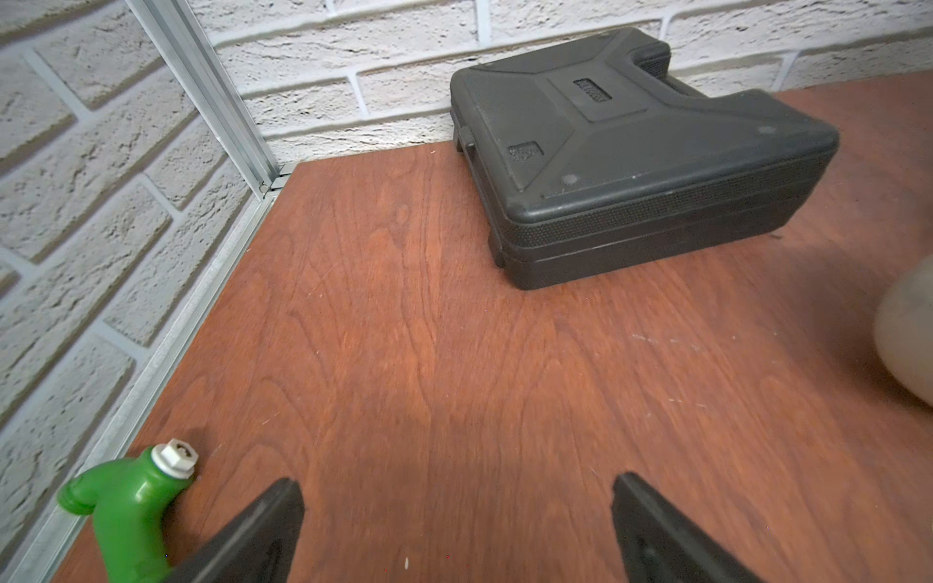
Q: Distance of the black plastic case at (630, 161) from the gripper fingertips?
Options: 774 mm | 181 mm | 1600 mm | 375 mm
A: 181 mm
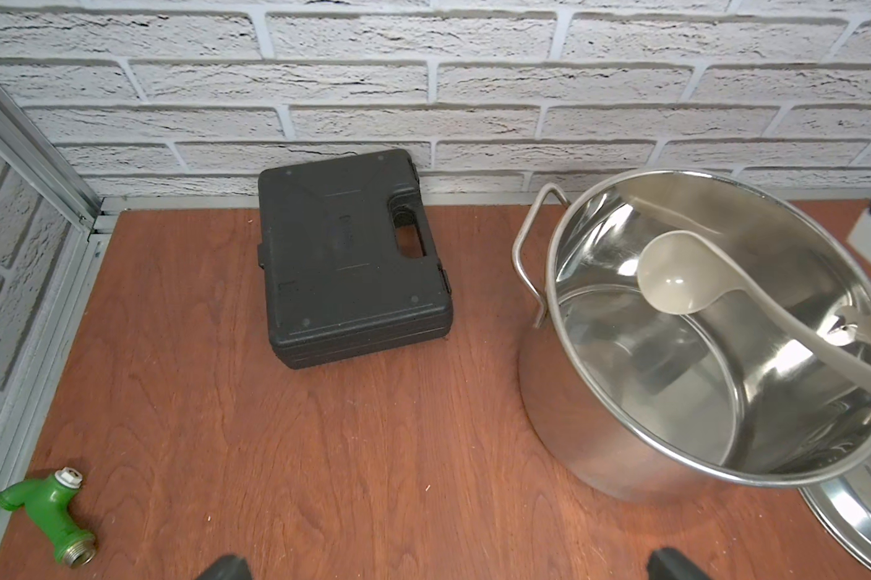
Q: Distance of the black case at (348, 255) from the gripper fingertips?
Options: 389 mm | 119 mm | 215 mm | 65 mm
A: 389 mm
